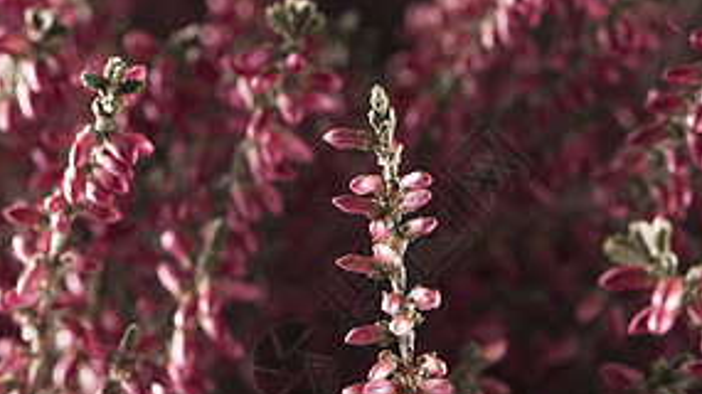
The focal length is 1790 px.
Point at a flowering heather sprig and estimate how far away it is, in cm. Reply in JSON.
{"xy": [247, 183], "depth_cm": 28.9}
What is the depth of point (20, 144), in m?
0.306
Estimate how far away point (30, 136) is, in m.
0.303
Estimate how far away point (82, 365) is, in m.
0.282
